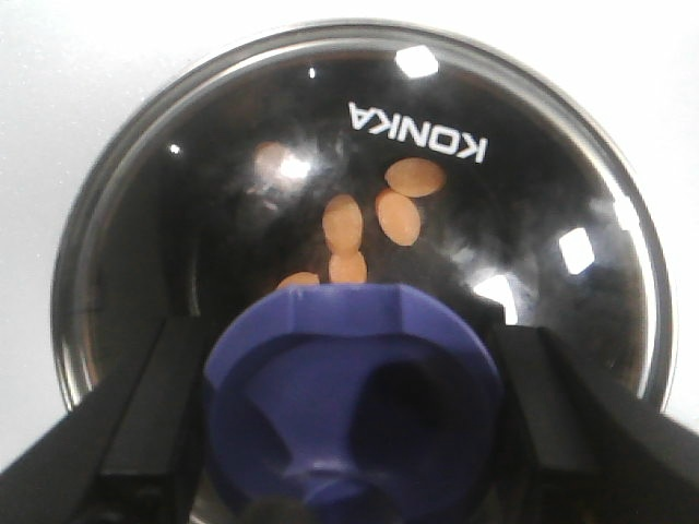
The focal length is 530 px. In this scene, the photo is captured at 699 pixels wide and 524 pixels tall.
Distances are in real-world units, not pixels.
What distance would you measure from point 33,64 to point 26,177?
4.9 cm

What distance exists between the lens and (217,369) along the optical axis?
92mm

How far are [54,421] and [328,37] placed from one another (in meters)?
0.222

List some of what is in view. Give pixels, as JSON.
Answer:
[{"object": "ham", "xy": [399, 218]}]

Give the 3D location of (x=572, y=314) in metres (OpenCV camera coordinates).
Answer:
(0.068, 0.024, 0.164)

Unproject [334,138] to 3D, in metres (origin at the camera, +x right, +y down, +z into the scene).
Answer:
(-0.005, -0.032, 0.174)

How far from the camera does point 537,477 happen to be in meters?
0.076

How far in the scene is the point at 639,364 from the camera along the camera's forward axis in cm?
15.2

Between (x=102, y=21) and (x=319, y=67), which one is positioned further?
(x=102, y=21)

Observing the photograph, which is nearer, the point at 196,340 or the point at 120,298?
the point at 196,340

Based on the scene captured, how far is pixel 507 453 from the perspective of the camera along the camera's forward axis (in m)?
0.090

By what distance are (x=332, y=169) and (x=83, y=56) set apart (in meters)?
0.134

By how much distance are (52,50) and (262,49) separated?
13.9 centimetres

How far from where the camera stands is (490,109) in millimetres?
150

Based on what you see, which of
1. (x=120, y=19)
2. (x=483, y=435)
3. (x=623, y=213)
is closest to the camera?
(x=483, y=435)

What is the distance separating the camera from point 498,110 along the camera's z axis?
149mm

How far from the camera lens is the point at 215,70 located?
14.9 centimetres

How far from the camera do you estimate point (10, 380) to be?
0.826ft
